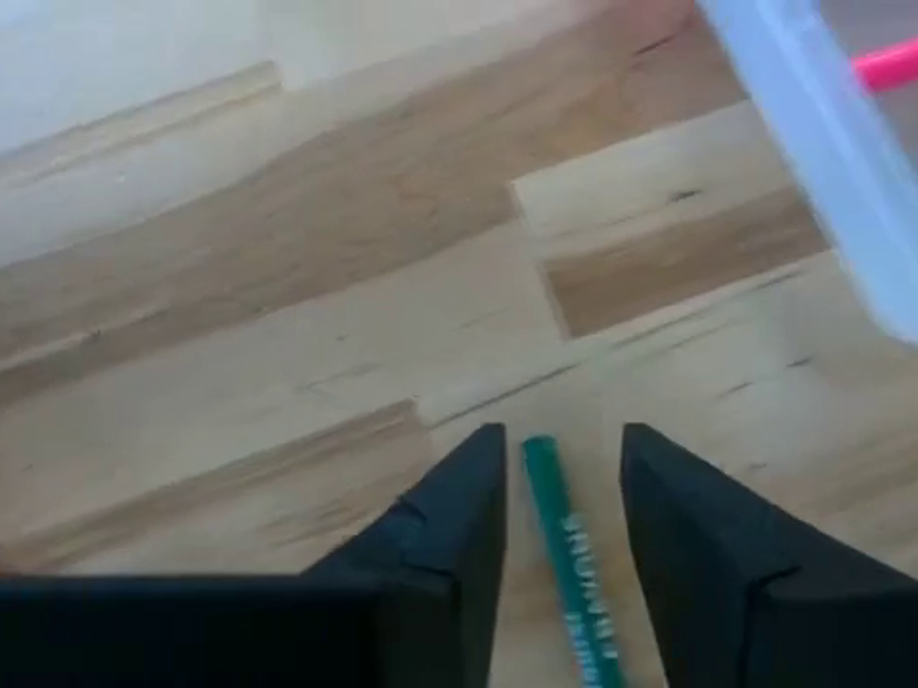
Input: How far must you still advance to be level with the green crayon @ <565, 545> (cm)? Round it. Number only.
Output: 3
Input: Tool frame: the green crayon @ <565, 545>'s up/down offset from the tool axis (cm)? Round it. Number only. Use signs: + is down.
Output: 4
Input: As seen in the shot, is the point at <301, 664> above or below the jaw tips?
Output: below
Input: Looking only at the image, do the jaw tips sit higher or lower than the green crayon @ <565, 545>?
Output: higher
